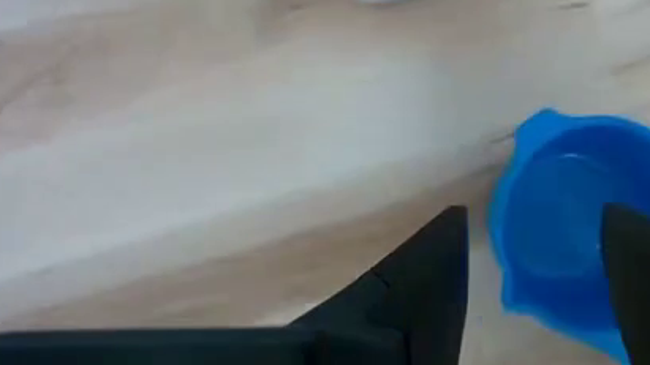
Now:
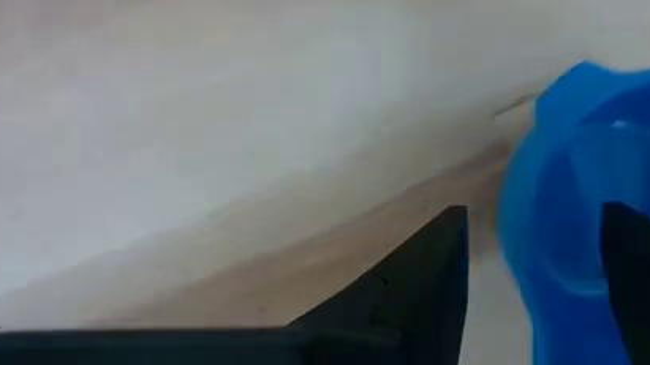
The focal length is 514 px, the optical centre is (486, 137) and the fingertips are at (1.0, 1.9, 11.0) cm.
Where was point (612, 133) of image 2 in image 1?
[566, 160]
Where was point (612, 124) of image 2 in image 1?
[566, 154]
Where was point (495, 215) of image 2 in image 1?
[486, 213]
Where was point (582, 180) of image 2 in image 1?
[543, 193]
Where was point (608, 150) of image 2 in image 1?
[563, 172]
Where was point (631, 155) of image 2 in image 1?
[578, 177]
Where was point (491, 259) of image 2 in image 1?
[478, 246]
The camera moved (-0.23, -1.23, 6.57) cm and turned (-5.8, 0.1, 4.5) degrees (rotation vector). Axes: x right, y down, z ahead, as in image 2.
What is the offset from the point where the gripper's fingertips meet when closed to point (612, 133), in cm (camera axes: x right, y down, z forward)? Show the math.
Same point in image 1: (566, 160)
Lens distortion: small
Without the rotation = (566, 160) rotated by (5.8, -0.1, -4.5) degrees = (565, 102)
Disparity in x = 565 - 612 = -47 px
Pixels from centre = 565 - 486 = 79 px
Depth = (focal length × move right - pixels from centre × move ahead) / disparity = (514 × (-0.23) - 79 × 6.57) / (-47) = (-118.22 - 519.03) / (-47) = -637.25 / (-47) = 13.6 cm
Right of the camera = (x - centre x) × depth / focal length = (612 - 486) × 13.6 / 514 = 3.3 cm
Down from the camera = (y - centre y) × depth / focal length = (133 - 137) × 13.6 / 514 = -0.1 cm
From the fingertips = (right, down, depth) - fingertips = (3.3, -0.1, 13.6) - (1.0, 1.9, 11.0) = (2.3, -2.0, 2.6) cm
Between the fingers? no
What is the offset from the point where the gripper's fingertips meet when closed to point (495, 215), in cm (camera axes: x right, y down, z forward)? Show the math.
Same point in image 1: (486, 213)
Lens distortion: small
Without the rotation = (486, 213) rotated by (5.8, -0.1, -4.5) degrees = (489, 160)
Disparity in y = 160 - 215 = -55 px
Pixels from centre = 160 - 137 = 23 px
Depth = (focal length × move down - pixels from centre × move ahead) / disparity = (514 × (-1.23) - 23 × 6.57) / (-55) = (-632.22 - 151.11) / (-55) = -783.33 / (-55) = 14.2 cm
Right of the camera = (x - centre x) × depth / focal length = (495 - 486) × 14.2 / 514 = 0.2 cm
Down from the camera = (y - centre y) × depth / focal length = (215 - 137) × 14.2 / 514 = 2.2 cm
From the fingertips = (right, down, depth) - fingertips = (0.2, 2.2, 14.2) - (1.0, 1.9, 11.0) = (-0.8, 0.3, 3.2) cm
Between the fingers? no
